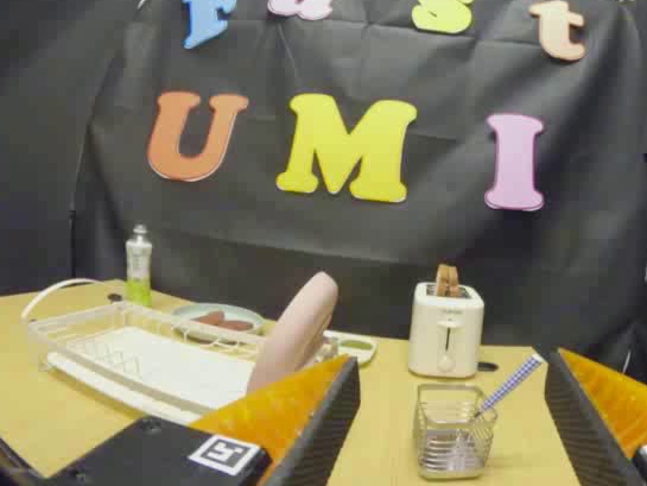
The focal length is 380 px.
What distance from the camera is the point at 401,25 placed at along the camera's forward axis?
0.97m

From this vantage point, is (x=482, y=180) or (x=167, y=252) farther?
(x=167, y=252)

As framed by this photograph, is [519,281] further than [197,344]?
Yes

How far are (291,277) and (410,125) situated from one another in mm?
564

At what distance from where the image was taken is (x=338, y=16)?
1002 millimetres

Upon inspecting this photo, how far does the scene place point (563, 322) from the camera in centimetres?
88.6

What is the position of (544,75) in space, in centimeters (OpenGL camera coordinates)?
(62.1, 57.9, -89.3)

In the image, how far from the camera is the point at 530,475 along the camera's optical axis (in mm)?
299

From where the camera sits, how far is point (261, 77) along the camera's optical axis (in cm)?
103.9

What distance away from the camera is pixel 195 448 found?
0.247 feet

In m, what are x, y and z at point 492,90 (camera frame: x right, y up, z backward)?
(0.451, 0.496, -0.922)

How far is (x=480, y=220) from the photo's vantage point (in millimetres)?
934

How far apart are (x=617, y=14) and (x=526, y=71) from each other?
0.51 metres

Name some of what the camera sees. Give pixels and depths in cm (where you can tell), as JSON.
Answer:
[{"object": "pink plate", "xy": [295, 332]}, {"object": "spoon", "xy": [508, 385]}, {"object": "wire basket", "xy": [452, 430]}, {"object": "toaster", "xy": [445, 328], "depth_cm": 60.4}, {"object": "white rack", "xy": [144, 355]}, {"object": "bottle", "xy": [138, 266], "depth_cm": 78.6}]

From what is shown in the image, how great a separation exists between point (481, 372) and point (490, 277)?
398 millimetres

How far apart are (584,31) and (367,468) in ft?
4.65

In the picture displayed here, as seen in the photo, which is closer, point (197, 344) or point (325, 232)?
point (197, 344)

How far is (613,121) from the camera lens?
82.5 cm
